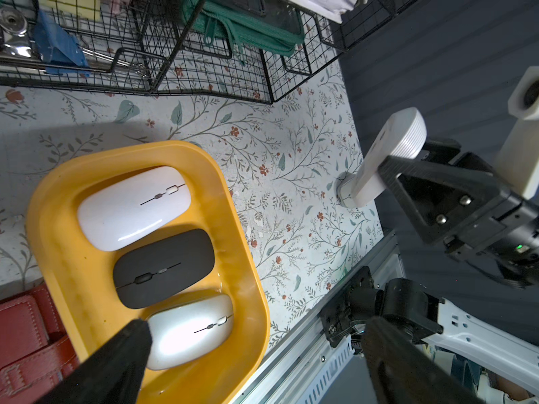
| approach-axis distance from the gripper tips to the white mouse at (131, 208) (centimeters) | 13 |
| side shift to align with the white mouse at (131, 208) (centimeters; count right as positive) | -12 |
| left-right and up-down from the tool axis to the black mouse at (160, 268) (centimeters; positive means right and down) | (-9, 7) |
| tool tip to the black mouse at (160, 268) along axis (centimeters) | 12 |
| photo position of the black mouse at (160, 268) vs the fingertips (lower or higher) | higher |
